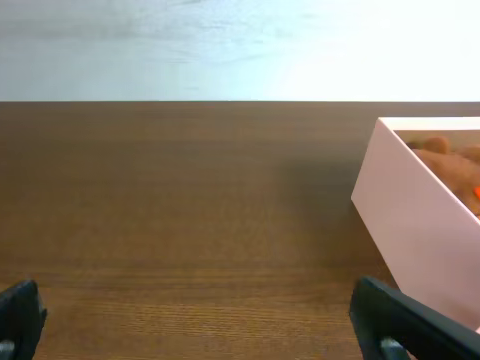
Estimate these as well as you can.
Query: Measure the sideways offset of the brown plush toy from the jaws.
[1] right by 9.2 inches
[2] left by 9.2 inches
Result: [1] right by 9.2 inches
Query: how far is the brown plush toy in front of gripper along the direction its pointing
[1] 33.5 inches
[2] 7.3 inches
[3] 3.4 inches
[4] 15.6 inches
Result: [2] 7.3 inches
